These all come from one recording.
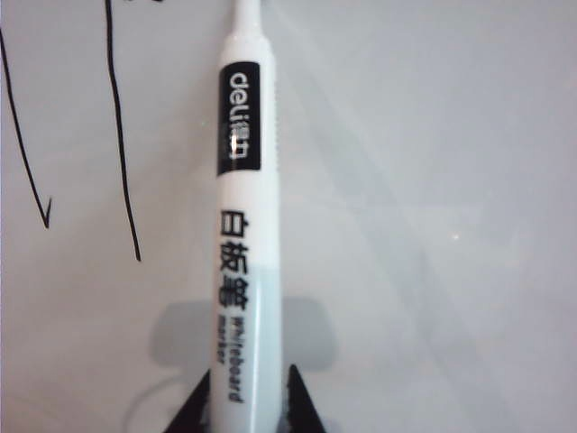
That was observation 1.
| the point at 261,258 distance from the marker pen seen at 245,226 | 8 millimeters |
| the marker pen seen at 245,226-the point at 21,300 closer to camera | the marker pen seen at 245,226 |
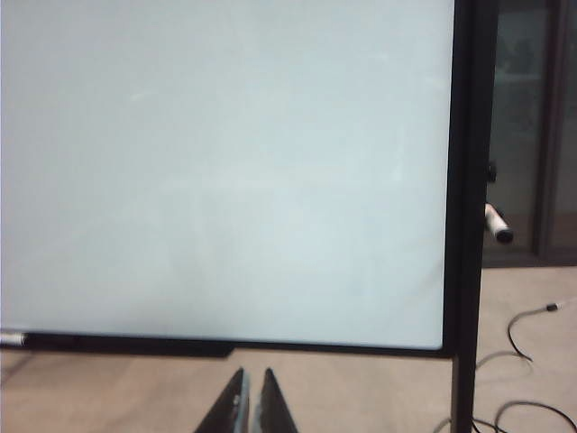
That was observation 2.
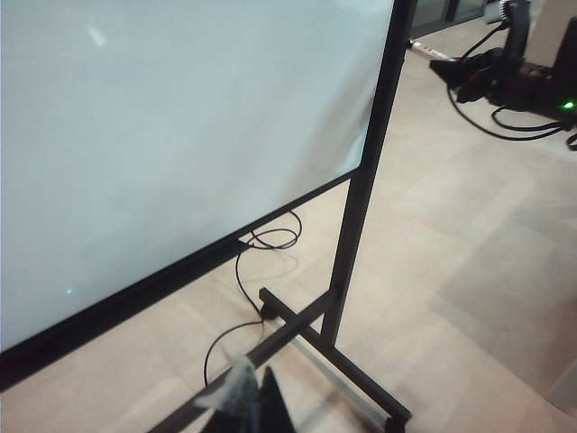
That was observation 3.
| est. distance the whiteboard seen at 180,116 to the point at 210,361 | 904 millimeters |
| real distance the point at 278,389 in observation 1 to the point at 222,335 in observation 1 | 16 millimeters |
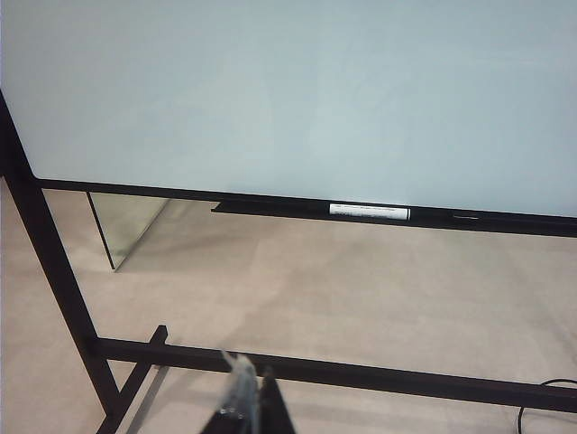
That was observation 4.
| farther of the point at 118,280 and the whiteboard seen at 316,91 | the point at 118,280 |
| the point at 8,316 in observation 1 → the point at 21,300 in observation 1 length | 21 millimeters |
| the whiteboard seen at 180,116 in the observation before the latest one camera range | 405 millimeters |
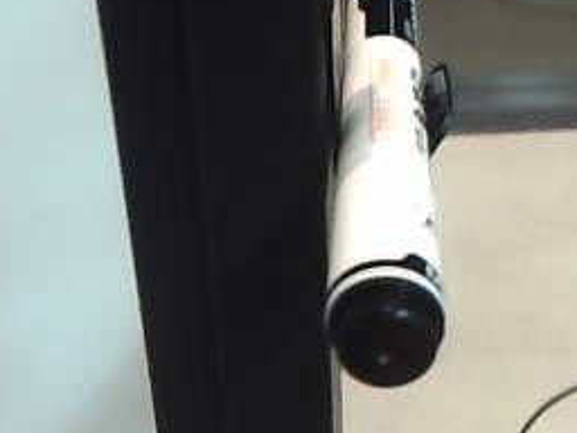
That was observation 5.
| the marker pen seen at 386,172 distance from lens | 150 millimeters |
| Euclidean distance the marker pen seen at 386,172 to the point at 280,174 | 21 millimeters |
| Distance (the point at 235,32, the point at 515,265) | 1451 millimeters |
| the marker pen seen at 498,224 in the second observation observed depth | 411 millimeters |
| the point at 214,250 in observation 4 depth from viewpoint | 1645 millimeters |
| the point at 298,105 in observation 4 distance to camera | 511 millimeters |
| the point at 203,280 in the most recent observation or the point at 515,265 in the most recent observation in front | the point at 203,280 in the most recent observation |
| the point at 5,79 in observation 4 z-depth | 558 millimeters |
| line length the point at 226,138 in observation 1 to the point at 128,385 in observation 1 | 197 millimeters |
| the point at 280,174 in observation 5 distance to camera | 164 millimeters |
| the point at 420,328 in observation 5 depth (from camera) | 129 millimeters |
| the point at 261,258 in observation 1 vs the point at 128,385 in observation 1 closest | the point at 261,258 in observation 1 |
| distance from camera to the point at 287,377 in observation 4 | 776 millimeters |
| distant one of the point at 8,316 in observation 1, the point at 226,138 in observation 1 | the point at 8,316 in observation 1 |
